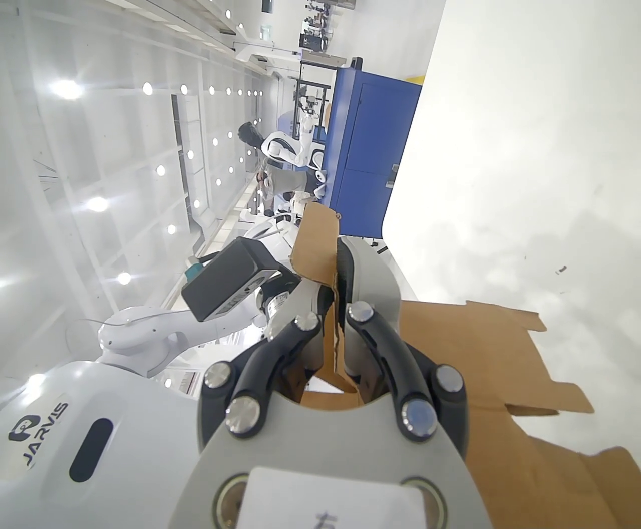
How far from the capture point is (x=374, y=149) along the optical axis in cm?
87.1

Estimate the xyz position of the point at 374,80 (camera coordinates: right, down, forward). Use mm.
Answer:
(153, -539, 753)

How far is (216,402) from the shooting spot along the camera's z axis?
64mm

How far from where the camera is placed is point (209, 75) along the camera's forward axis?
5.428 meters

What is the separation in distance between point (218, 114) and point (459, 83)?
7.073 meters

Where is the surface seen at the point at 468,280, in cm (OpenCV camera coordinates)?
(20.9, 4.7, 35.0)

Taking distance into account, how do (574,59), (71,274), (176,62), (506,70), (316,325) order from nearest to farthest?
(316,325) < (574,59) < (506,70) < (71,274) < (176,62)

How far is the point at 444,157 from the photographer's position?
435mm

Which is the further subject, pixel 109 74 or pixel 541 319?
pixel 109 74

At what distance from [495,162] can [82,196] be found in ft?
14.518

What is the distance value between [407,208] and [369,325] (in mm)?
509

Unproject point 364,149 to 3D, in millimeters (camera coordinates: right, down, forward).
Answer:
(138, -363, 871)

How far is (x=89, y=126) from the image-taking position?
9.580 feet

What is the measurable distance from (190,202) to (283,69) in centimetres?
416.0

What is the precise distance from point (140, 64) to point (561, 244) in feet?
18.474

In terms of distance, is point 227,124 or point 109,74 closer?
point 109,74

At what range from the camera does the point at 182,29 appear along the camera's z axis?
4.130 m

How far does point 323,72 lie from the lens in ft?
15.518

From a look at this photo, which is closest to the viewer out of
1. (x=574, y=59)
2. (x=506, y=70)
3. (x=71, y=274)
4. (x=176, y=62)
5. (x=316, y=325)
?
(x=316, y=325)

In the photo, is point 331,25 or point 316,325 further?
point 331,25

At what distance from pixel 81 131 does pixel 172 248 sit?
2544 mm

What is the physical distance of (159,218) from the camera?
4.441 meters

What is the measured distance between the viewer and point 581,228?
21.5 cm
